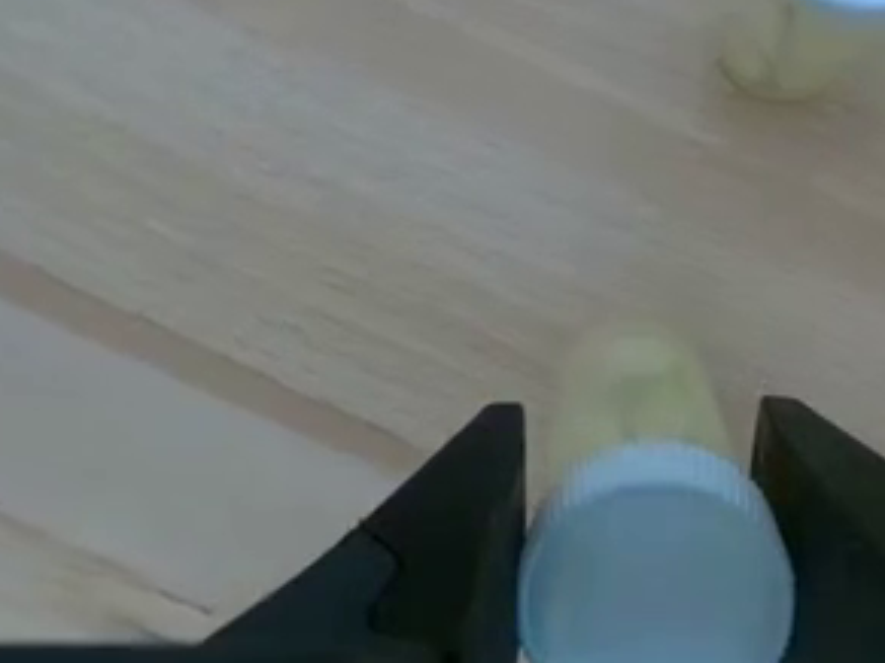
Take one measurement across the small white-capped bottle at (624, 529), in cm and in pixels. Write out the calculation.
Actual size: about 2.2 cm
Edge pixels: (536, 514), (788, 557)
Size in the image = sqrt((788 - 536)^2 + (557 - 514)^2) = 256 px
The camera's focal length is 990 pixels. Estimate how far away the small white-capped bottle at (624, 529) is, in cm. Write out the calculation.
Depth = focal length * actual size / size in the image = 990 * 2.2 / 256 = 8.5 cm
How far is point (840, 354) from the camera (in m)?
0.15
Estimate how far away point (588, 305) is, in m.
0.16
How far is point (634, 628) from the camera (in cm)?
8.6
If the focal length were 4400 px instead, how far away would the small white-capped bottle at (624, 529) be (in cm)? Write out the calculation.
Depth = focal length * actual size / size in the image = 4400 * 2.2 / 256 = 37.8 cm
